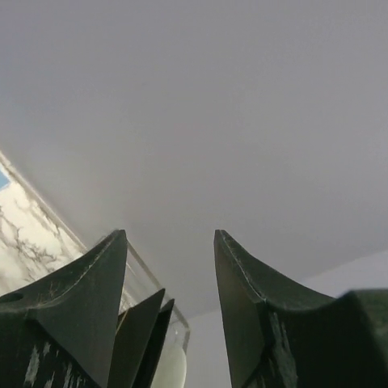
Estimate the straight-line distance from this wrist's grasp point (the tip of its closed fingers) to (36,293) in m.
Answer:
0.08

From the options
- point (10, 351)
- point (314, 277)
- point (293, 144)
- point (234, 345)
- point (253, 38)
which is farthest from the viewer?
point (314, 277)

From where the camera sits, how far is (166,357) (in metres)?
0.48

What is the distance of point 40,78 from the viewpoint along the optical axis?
54.4 centimetres

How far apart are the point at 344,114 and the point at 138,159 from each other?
366 millimetres

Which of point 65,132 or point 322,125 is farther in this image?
point 65,132

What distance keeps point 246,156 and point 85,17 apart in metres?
0.35

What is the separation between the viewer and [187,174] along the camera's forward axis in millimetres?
609

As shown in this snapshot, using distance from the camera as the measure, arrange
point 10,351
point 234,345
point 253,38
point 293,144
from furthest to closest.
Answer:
point 293,144
point 253,38
point 234,345
point 10,351

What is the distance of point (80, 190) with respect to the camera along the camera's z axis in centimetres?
65.4

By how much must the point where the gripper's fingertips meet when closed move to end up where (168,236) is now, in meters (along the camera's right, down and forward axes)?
(-0.044, 0.072, 0.541)

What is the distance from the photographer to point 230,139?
56.5 cm

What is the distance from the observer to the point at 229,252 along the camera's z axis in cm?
11.3

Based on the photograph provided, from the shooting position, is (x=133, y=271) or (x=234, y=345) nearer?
(x=234, y=345)

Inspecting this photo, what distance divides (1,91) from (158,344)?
513mm

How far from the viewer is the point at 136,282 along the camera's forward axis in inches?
29.73

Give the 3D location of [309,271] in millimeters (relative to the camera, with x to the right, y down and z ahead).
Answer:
(251, 170, 697)

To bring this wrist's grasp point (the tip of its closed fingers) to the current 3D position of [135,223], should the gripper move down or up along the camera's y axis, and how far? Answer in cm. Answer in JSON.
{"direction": "down", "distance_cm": 4.3}

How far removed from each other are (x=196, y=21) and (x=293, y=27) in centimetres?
14.3

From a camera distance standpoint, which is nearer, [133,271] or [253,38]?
[253,38]

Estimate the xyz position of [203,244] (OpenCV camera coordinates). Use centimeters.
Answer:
(2.0, 10.9, 68.9)

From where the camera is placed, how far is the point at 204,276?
0.74m

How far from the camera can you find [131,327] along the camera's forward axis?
0.44 meters

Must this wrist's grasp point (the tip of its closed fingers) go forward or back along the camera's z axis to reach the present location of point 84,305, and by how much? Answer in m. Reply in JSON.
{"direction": "back", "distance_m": 0.063}

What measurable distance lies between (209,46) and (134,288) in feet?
1.83

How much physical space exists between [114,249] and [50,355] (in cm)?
5.8

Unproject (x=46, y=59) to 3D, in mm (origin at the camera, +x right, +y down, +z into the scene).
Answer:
(-250, -228, 526)
